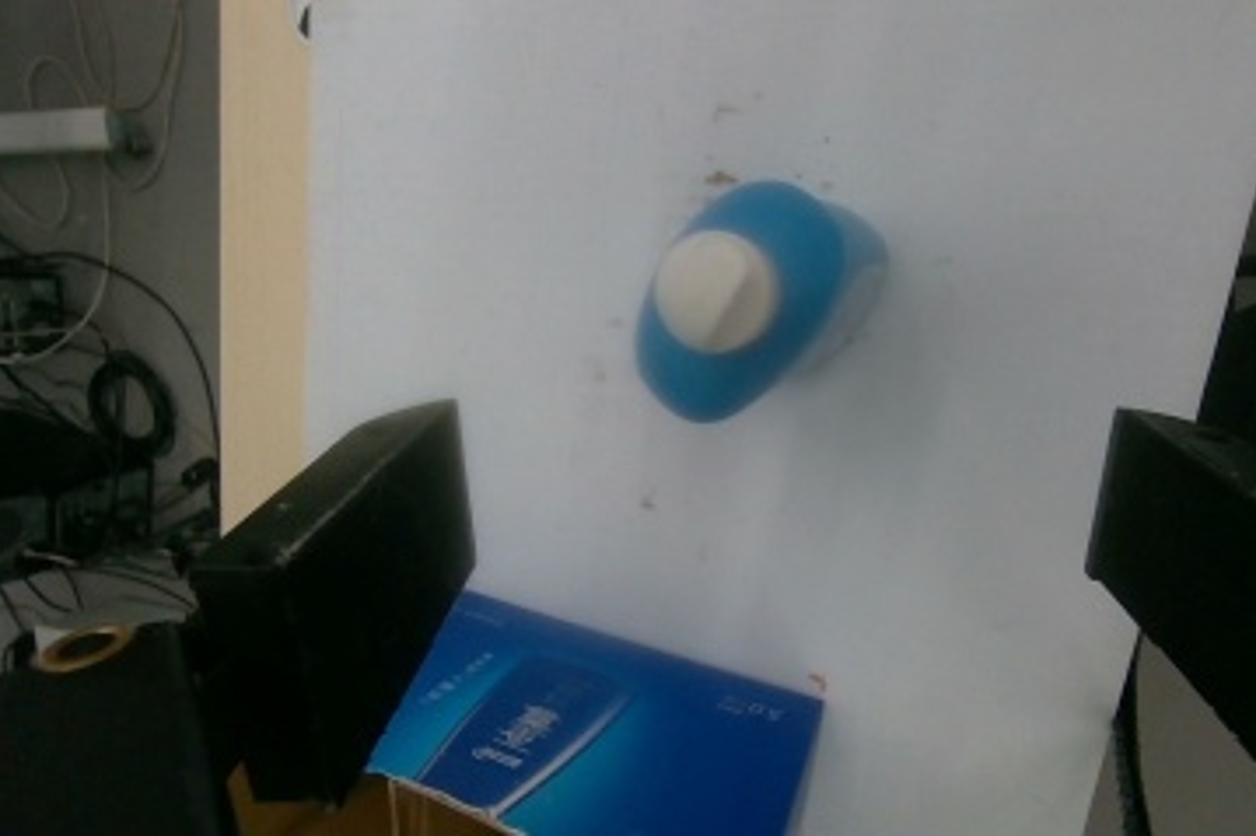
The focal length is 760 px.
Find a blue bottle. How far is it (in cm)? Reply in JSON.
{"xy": [760, 292], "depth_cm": 20.2}
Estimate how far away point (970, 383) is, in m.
0.37
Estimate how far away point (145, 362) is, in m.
1.45
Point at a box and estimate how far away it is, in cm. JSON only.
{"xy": [565, 732], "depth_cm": 35.8}
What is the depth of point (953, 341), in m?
0.37
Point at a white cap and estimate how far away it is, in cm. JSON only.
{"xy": [715, 274], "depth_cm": 19.9}
